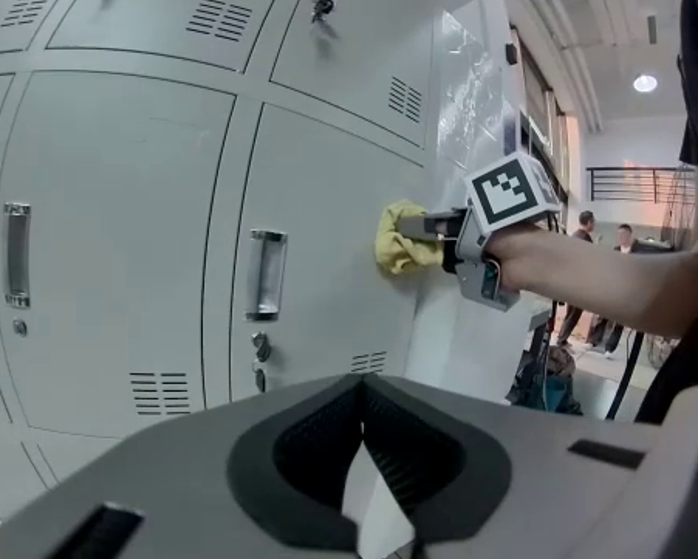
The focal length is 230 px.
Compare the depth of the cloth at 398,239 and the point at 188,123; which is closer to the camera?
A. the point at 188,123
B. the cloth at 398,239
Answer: A
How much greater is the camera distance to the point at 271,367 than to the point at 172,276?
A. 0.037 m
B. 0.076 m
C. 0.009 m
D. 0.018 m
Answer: B
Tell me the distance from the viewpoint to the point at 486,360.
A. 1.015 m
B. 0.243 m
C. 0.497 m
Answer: C
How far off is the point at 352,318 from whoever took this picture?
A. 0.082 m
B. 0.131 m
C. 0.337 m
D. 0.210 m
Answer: C
